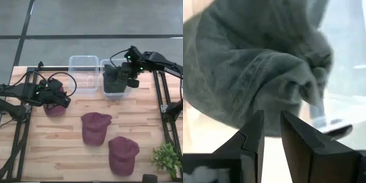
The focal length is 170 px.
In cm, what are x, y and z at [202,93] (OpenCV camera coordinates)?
(-7.2, 0.2, 16.0)

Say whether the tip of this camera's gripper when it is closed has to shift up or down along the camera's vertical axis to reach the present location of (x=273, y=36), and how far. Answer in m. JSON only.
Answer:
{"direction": "up", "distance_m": 0.067}

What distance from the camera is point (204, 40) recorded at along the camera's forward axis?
0.473ft

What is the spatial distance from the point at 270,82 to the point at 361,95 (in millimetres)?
110

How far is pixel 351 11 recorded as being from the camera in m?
0.176

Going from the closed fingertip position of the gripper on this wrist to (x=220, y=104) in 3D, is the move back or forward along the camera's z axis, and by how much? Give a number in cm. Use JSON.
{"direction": "forward", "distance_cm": 3.5}

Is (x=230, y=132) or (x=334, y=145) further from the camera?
(x=230, y=132)

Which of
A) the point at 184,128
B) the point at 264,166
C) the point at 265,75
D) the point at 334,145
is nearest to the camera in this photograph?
the point at 334,145

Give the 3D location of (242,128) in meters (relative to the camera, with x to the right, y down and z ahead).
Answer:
(-0.015, 0.017, 0.077)

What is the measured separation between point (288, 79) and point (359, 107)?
9.7 cm

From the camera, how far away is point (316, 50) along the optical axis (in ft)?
0.484

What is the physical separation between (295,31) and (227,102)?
0.270ft

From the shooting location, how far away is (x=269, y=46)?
0.153m

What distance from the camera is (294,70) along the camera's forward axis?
11.7 centimetres

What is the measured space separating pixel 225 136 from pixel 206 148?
0.035 meters

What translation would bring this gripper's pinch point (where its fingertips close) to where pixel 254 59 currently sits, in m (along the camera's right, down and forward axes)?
(-0.017, -0.043, 0.018)

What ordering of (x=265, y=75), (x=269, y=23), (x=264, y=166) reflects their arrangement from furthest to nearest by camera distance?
1. (x=264, y=166)
2. (x=269, y=23)
3. (x=265, y=75)

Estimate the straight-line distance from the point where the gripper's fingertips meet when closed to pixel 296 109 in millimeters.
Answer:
20

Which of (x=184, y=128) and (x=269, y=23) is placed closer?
(x=269, y=23)

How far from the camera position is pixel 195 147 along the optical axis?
0.256 m

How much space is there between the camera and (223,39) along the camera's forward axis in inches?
5.74

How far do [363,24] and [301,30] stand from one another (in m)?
0.078

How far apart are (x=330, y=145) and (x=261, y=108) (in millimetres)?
66

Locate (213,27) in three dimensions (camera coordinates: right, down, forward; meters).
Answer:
(-0.055, -0.058, 0.145)

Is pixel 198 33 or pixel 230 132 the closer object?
pixel 198 33

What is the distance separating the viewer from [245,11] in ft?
0.468

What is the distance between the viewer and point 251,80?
0.408 feet
